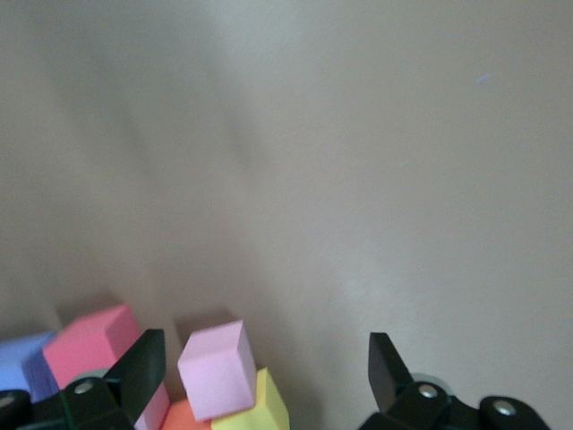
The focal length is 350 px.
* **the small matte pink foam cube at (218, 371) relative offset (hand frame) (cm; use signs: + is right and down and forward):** (-5.4, 8.9, 14.1)
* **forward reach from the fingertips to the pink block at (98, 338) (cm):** 14.7
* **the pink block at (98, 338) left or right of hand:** left
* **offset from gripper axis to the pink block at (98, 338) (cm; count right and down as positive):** (-16.5, 6.1)
